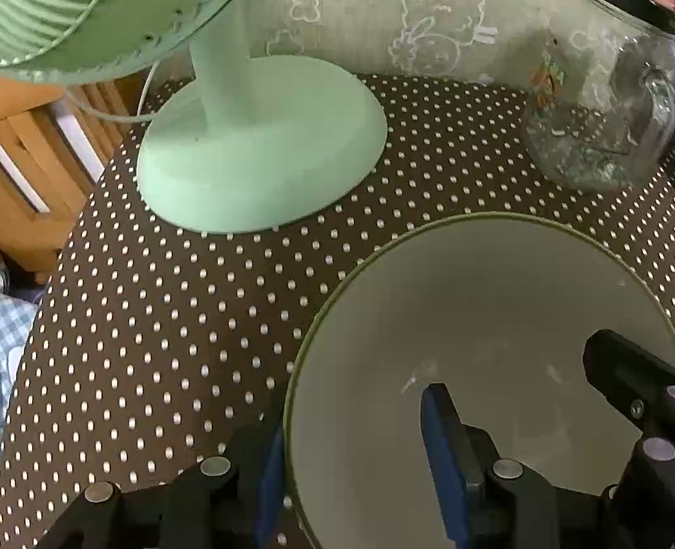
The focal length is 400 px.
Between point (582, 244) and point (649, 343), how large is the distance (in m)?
0.040

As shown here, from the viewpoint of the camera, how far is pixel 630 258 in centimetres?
18.8

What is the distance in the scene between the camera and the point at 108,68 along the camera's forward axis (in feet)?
0.378

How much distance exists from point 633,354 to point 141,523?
126 millimetres

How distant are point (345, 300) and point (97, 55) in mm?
119

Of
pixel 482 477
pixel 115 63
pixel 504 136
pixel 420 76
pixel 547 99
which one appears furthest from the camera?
pixel 420 76

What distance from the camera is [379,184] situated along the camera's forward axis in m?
0.223

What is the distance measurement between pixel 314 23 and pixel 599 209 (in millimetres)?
243

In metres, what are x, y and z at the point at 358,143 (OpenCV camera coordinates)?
(0.012, -0.077, 0.224)

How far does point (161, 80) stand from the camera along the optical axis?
29.5cm

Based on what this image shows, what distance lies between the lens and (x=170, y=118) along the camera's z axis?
237 millimetres

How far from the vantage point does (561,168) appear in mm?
204

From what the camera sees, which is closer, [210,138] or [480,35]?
[210,138]

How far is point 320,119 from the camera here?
8.88 inches

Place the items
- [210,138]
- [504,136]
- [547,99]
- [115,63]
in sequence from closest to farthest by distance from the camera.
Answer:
[115,63] < [547,99] < [210,138] < [504,136]

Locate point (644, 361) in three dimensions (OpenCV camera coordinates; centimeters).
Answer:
(8.0, 2.2, 7.9)

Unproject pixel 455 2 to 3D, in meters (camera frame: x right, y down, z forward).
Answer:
(0.083, -0.199, 0.231)

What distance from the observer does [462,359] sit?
4.89 inches

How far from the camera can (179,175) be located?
0.214 metres

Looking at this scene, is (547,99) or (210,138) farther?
(210,138)

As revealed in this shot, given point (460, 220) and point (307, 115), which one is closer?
point (460, 220)

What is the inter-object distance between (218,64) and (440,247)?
0.162 meters

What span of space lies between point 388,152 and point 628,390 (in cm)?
19.6
